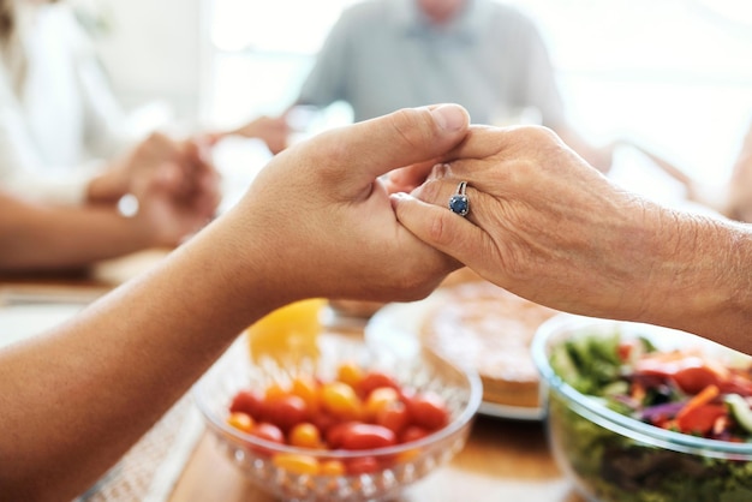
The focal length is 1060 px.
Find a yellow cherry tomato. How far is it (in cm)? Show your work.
Location: (296, 462)
Endpoints: (273, 459), (317, 467)
Apparent span = sqrt((317 - 273)^2 + (467 - 459)^2) = 45 px
Physical span ≈ 3.1 cm
Depth = focal length * physical span / apparent span = 1060 * 3.1 / 45 = 73.0 cm
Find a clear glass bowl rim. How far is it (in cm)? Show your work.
Location: (348, 454)
Endpoints: (214, 428), (476, 411)
Apparent span = sqrt((476 - 214)^2 + (428 - 411)^2) = 263 px
Physical span ≈ 18.6 cm
Depth = focal length * physical span / apparent span = 1060 * 18.6 / 263 = 75.0 cm
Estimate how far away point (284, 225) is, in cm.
65.7
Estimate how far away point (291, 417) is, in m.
0.779
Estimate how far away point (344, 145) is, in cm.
64.5
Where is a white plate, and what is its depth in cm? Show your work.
Location: (409, 344)
Endpoints: (379, 310), (539, 419)
Apparent span = sqrt((539 - 379)^2 + (419 - 310)^2) = 194 px
Physical span ≈ 18.0 cm
Depth = focal length * physical span / apparent span = 1060 * 18.0 / 194 = 98.4 cm
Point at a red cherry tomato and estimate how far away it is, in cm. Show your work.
Location: (368, 436)
Endpoints: (342, 436), (395, 436)
Apparent span = 395 - 342 = 53 px
Physical span ≈ 3.7 cm
Depth = focal length * physical span / apparent span = 1060 * 3.7 / 53 = 74.0 cm
